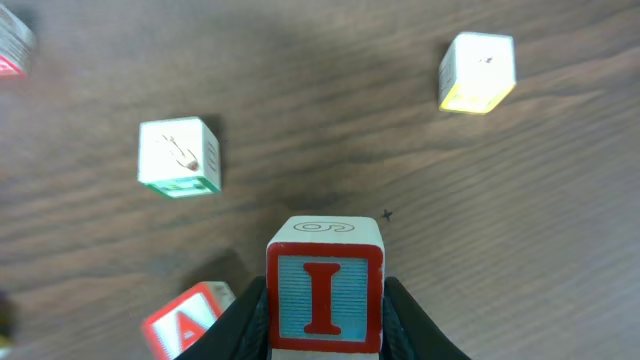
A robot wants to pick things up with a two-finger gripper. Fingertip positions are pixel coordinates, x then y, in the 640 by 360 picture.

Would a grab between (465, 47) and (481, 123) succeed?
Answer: Yes

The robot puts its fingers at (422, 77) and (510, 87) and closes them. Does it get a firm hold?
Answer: Yes

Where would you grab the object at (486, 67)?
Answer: [[403, 74], [528, 82]]

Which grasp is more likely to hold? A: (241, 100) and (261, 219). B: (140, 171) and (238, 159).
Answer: B

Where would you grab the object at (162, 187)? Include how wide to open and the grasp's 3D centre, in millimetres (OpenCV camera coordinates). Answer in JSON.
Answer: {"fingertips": [[129, 177], [249, 159]], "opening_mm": 64, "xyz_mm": [-72, -7, 175]}

